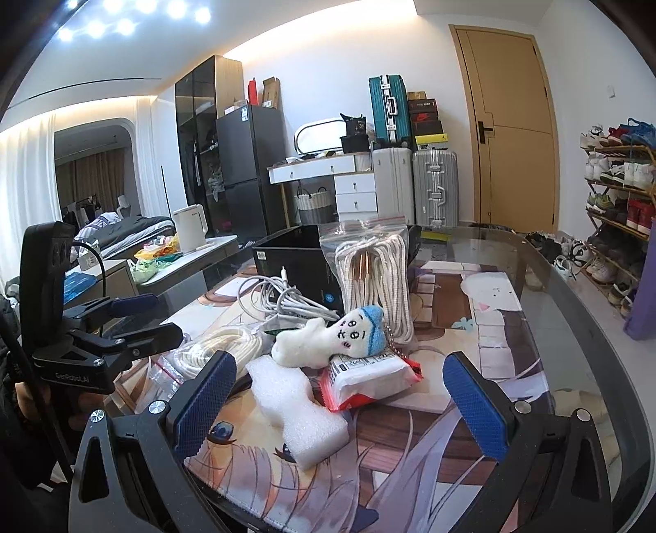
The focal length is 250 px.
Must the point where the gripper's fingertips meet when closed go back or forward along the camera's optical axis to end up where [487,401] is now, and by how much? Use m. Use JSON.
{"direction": "back", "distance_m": 0.063}

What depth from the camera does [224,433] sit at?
144mm

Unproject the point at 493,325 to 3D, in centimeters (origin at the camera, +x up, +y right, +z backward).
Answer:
(-4.3, 15.9, -22.5)

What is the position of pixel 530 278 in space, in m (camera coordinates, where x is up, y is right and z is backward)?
(0.010, 0.293, -0.309)

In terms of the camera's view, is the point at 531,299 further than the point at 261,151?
No

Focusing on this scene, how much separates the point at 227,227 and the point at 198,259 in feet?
6.403

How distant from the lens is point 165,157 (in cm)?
253.3

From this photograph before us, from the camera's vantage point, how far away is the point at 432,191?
1.718m

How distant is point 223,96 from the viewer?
1.999m

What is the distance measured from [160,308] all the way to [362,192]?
186.3 centimetres

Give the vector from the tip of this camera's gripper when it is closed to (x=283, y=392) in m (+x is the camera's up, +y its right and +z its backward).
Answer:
(-0.036, -0.039, -0.025)

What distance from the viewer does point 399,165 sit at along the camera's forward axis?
5.700 ft

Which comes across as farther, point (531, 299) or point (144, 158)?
point (144, 158)

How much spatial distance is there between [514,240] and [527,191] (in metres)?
2.013

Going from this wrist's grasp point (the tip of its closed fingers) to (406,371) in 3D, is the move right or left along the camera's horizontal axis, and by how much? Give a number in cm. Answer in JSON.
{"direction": "right", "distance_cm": 4.1}

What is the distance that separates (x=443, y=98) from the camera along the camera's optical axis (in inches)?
66.26

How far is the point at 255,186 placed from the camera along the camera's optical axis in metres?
2.225

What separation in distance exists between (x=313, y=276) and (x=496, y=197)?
2374mm

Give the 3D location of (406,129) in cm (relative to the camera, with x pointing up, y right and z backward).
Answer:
(119.6, 51.1, -163.7)

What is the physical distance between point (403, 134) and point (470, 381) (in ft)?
6.653

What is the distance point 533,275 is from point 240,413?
1.403ft

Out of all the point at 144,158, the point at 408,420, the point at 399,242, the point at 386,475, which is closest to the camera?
the point at 386,475

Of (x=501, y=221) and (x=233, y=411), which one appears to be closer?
(x=233, y=411)

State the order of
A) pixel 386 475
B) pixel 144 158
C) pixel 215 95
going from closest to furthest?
pixel 386 475
pixel 215 95
pixel 144 158

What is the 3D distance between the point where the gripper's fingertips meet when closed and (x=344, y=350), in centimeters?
4.4

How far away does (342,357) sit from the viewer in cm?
17.7

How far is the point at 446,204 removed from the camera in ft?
5.638
